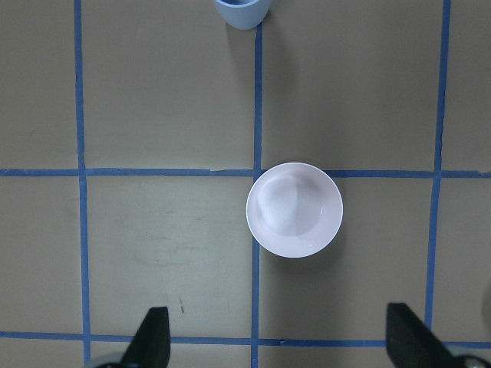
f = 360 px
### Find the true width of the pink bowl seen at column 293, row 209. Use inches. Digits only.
4.7

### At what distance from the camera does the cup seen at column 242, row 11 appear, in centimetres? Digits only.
38.6

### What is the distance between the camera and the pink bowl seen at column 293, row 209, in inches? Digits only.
19.0

